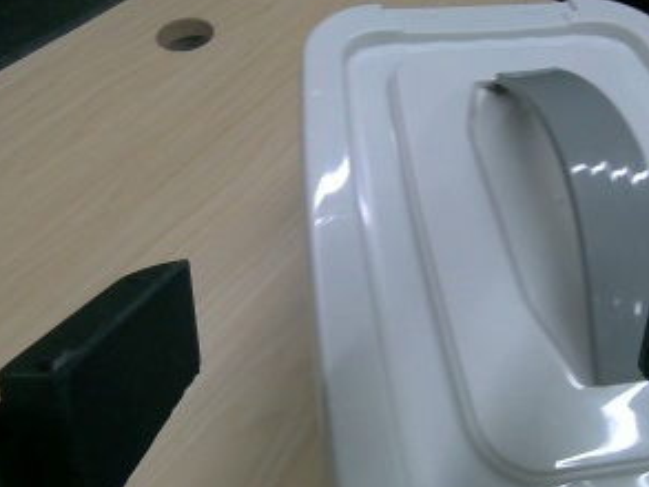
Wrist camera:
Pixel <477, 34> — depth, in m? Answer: 0.208 m or so.
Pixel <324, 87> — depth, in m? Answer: 0.190 m or so.
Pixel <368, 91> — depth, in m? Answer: 0.194 m or so.
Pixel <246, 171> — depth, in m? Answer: 0.349 m or so.
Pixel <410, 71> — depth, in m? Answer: 0.198 m or so.
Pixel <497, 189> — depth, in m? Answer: 0.160 m or so.
